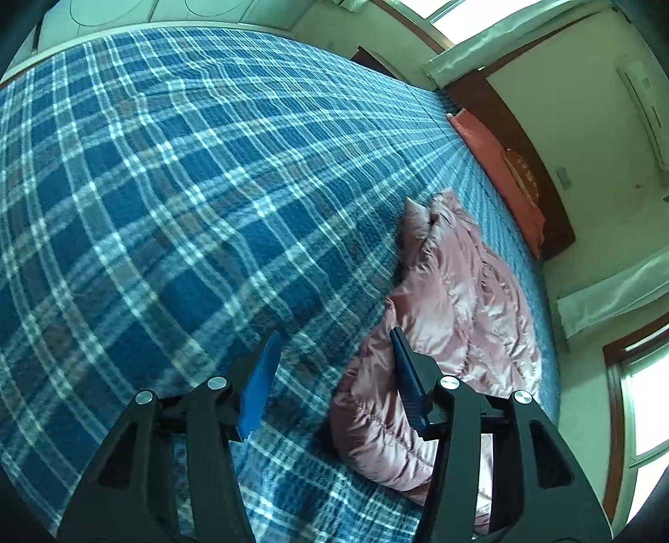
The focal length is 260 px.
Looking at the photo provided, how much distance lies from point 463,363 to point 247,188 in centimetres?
18.8

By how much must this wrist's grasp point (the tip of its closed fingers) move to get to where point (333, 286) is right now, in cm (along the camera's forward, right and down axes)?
(2.8, -0.1, -2.6)

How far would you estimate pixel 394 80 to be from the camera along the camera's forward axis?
66.6 cm

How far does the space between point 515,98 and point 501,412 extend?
2135mm

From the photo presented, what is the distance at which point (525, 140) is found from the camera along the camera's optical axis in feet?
4.151

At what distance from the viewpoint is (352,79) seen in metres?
0.374

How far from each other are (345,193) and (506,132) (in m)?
1.864

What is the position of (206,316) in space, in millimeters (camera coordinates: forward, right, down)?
(104, -58, 20)

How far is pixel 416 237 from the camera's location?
0.207m

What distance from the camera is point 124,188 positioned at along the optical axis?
0.093 m

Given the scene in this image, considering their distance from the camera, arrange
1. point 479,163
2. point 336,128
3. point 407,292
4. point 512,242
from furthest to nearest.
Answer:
point 479,163 → point 512,242 → point 336,128 → point 407,292

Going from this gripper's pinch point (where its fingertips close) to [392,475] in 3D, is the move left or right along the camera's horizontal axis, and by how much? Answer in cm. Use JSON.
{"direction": "right", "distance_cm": 3.0}

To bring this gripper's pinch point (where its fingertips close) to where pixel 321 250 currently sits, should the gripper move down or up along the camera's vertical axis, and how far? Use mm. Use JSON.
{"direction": "up", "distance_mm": 49}

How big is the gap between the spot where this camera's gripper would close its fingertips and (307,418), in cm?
4.5

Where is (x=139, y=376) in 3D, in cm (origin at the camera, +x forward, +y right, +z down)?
(7.4, -7.9, 4.2)

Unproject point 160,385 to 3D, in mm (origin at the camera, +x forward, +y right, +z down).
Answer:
(79, -71, 46)

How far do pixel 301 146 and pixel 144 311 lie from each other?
168mm

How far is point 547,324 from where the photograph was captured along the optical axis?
0.886 meters

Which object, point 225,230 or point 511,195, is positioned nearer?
point 225,230

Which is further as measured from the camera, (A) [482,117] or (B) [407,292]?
(A) [482,117]

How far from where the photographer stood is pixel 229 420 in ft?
0.198

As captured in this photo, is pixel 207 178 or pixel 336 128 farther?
pixel 336 128

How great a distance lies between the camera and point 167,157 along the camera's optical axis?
0.114m

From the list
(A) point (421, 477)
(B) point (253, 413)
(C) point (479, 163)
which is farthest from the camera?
(C) point (479, 163)

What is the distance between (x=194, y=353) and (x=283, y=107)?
214mm

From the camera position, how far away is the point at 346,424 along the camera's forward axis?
100mm

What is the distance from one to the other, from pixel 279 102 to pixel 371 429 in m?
0.260
